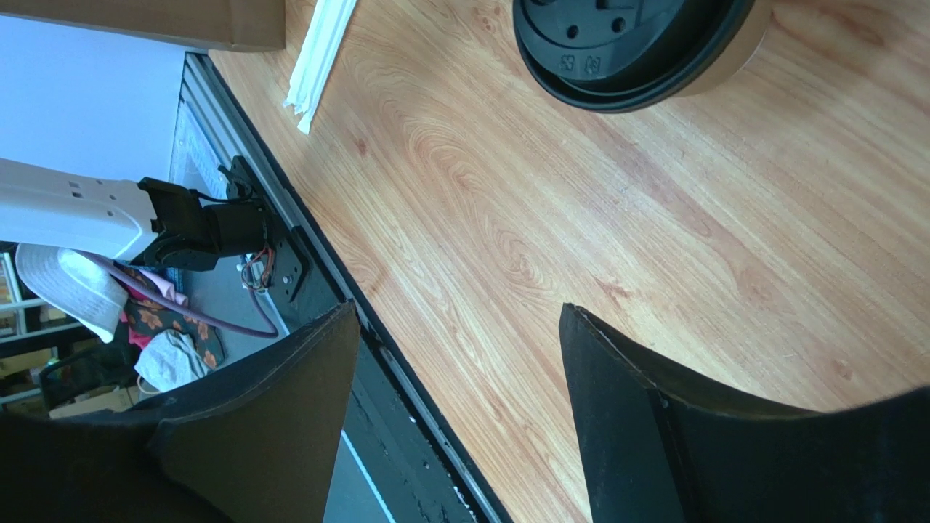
Input: left or right to line up w/ the lid? Reply in plain English.
Output: To line up with the lid, the gripper must shift right.
Input: What's the depth of the lid in this frame in centimetres? Reply in plain English.
Output: The z-distance from the camera to the lid is 15.4 centimetres.
